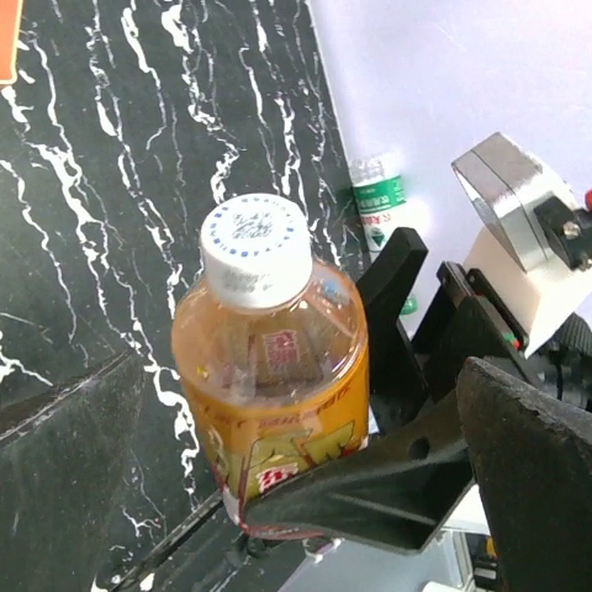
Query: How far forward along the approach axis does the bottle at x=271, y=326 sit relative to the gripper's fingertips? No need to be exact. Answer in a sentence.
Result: For the fingertips to be even with the bottle at x=271, y=326, the arm must advance 18 mm.
